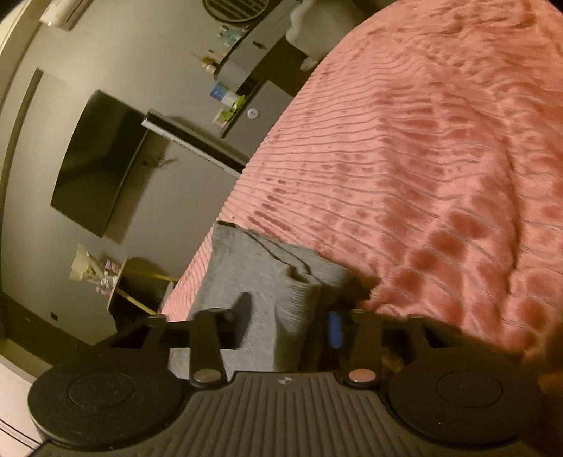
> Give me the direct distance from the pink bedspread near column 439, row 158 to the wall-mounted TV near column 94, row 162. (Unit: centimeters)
194
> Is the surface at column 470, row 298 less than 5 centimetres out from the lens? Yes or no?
No
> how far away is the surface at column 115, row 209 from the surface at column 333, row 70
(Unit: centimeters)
186
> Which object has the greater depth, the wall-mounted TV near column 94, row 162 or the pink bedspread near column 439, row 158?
wall-mounted TV
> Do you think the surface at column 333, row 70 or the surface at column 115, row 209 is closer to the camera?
surface at column 333, row 70
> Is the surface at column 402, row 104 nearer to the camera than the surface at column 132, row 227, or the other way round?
surface at column 402, row 104
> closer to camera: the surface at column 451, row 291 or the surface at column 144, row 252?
surface at column 451, row 291
